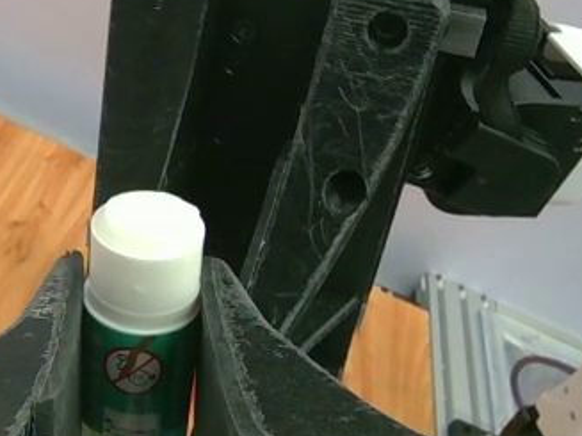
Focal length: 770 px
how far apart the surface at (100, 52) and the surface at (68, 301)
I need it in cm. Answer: They're about 76.3 centimetres apart.
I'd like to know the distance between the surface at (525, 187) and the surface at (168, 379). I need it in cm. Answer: Around 19.5 centimetres.
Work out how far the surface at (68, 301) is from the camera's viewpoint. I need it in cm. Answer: Its depth is about 11.2 centimetres.
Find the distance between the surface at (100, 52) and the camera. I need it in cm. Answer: Somewhere near 82.7 centimetres.
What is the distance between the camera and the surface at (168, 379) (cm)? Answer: Roughly 12.2 centimetres from the viewpoint.
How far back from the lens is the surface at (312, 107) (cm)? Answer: It's about 15.8 centimetres away.
